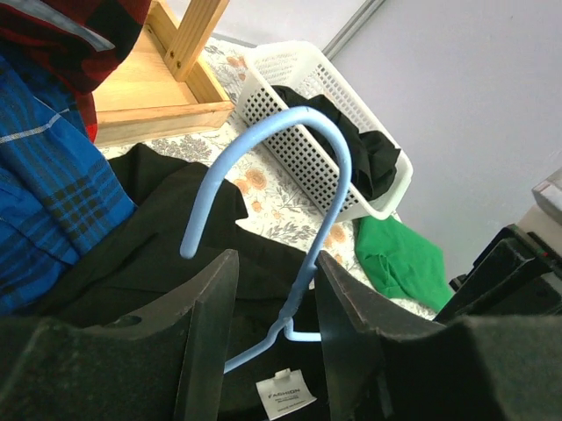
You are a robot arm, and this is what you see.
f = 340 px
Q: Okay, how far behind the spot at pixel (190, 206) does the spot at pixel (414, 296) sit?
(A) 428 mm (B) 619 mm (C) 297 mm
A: (C)
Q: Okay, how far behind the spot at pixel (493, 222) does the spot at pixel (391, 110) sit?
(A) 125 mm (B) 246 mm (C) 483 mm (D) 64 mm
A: (A)
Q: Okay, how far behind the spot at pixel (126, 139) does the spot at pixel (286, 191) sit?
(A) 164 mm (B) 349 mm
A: (A)
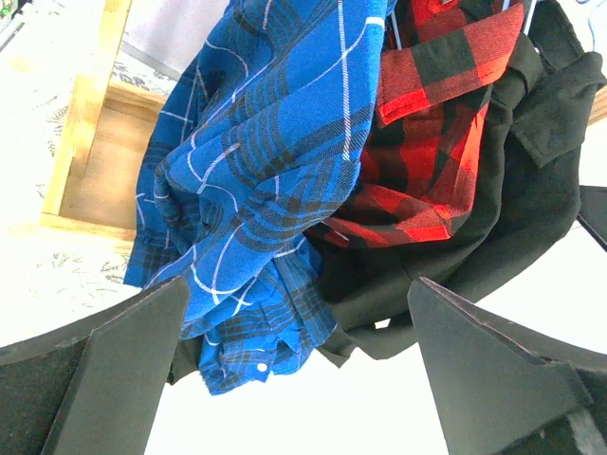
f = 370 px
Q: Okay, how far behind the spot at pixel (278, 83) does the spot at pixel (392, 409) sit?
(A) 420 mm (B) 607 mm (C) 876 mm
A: (A)
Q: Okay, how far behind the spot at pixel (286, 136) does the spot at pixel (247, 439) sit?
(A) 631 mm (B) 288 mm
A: (B)
